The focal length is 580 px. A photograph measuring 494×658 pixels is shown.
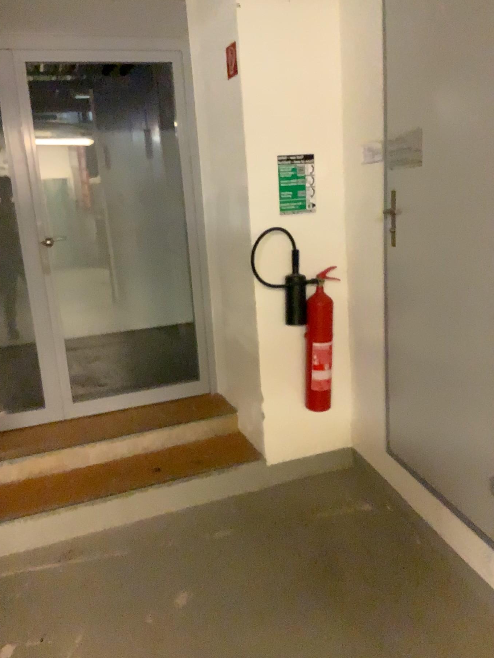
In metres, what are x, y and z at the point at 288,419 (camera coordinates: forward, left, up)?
(3.10, -0.22, -0.48)

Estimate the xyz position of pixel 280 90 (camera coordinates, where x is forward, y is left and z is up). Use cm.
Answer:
(275, -16, 113)

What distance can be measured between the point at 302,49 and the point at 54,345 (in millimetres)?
2066

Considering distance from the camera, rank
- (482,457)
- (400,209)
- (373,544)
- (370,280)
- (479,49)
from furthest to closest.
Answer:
(370,280) > (373,544) > (400,209) > (482,457) > (479,49)

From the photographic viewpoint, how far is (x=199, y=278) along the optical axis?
11.6 feet

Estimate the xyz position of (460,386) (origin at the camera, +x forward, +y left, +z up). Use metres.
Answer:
(2.07, -0.76, -0.20)

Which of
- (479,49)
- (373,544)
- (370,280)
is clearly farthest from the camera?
(370,280)

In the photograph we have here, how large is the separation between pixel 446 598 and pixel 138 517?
4.67 ft

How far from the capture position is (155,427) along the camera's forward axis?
3361mm

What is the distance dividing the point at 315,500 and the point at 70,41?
8.87 feet

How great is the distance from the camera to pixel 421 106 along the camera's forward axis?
2099mm

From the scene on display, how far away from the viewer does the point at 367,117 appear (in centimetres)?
267

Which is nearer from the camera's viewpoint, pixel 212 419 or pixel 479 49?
pixel 479 49

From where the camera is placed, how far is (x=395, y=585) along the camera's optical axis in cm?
230

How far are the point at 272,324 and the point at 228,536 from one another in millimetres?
1029

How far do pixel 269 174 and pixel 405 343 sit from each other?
1037 mm

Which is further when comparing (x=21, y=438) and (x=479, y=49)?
(x=21, y=438)

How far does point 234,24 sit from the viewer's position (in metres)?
2.66

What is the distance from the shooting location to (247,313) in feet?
10.2

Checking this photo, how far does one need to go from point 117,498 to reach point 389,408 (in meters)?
1.38

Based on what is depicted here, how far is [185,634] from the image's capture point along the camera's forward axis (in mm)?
2114

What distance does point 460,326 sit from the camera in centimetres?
203

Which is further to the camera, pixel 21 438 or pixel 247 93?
pixel 21 438
